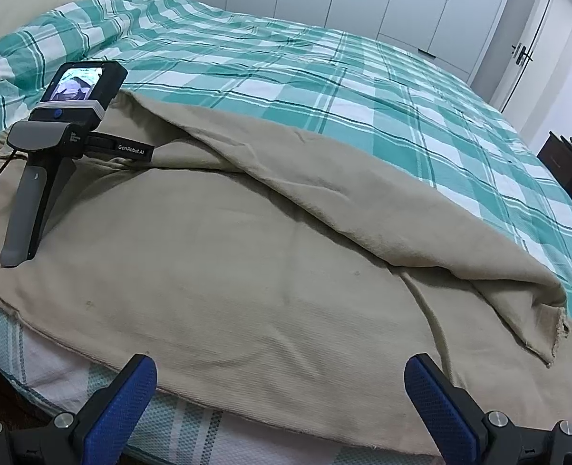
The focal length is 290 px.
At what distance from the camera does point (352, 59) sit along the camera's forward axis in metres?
0.799

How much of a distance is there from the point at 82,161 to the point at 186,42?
66.4 centimetres

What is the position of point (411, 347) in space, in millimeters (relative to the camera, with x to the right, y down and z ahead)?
(85, 75, 173)

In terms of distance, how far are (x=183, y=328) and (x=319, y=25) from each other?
7.618 feet

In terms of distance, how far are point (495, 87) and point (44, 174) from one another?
276.0 centimetres

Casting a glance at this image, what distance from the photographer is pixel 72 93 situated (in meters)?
0.211

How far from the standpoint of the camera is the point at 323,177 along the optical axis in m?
0.276

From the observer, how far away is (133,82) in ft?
1.537

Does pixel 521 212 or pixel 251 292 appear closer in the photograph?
pixel 251 292

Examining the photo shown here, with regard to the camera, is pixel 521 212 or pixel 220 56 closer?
pixel 521 212

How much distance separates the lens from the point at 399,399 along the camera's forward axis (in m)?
0.140

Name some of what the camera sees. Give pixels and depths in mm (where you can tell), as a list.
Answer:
- door (527, 40)
- frayed leg hems (561, 325)
- green plaid bedspread (370, 102): 528 mm
- pants (252, 268): 201 mm

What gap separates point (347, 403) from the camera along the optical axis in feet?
0.444

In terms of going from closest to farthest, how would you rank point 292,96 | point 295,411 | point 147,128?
point 295,411, point 147,128, point 292,96

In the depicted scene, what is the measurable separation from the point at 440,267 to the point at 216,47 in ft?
2.648

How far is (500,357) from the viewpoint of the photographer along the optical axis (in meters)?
0.188

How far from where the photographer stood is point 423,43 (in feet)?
5.486

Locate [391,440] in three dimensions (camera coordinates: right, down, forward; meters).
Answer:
(0.059, 0.110, 0.121)
